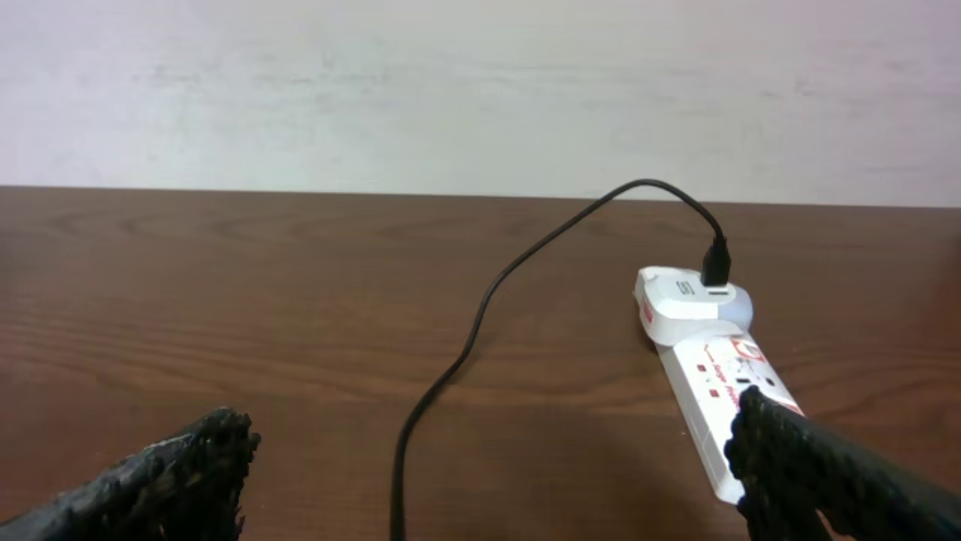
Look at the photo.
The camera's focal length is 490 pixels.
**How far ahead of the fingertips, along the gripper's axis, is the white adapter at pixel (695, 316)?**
roughly 211 millimeters

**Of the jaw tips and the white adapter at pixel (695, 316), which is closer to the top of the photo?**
the white adapter at pixel (695, 316)

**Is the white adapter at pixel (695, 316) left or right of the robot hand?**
right

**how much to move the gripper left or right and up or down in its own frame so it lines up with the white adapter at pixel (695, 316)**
146 millimeters to the right, then 93 millimeters down

